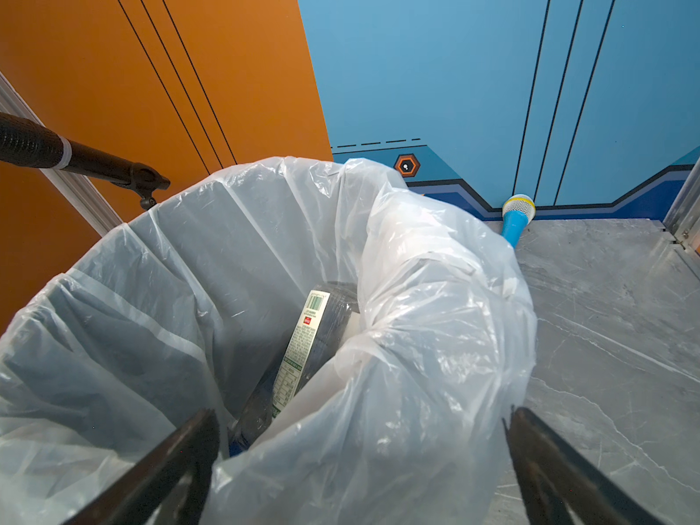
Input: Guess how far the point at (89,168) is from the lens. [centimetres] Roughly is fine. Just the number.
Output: 38
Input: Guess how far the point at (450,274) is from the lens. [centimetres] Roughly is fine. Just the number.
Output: 13
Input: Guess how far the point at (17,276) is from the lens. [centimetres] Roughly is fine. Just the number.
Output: 63
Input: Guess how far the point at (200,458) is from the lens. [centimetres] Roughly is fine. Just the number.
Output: 9
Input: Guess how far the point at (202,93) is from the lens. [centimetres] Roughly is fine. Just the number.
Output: 52
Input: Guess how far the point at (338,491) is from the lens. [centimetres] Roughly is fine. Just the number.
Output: 10
